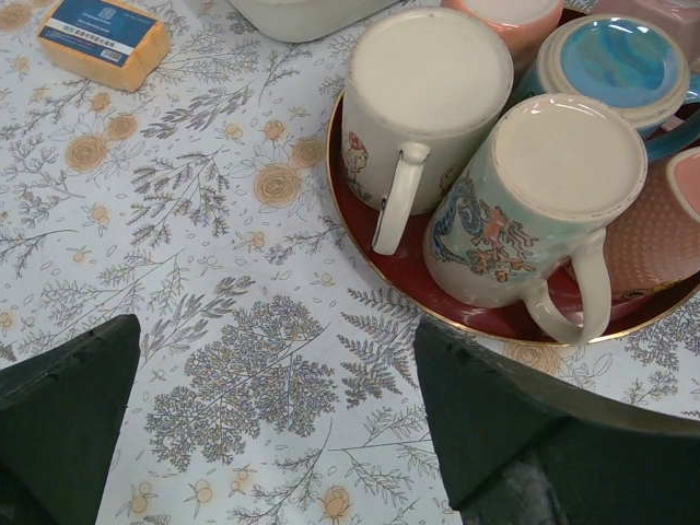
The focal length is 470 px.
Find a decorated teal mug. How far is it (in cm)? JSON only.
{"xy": [547, 186], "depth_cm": 22.9}
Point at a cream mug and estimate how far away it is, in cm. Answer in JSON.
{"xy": [427, 88], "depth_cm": 28.7}
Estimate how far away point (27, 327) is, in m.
0.383
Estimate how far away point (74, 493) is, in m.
0.104
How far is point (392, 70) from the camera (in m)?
0.293
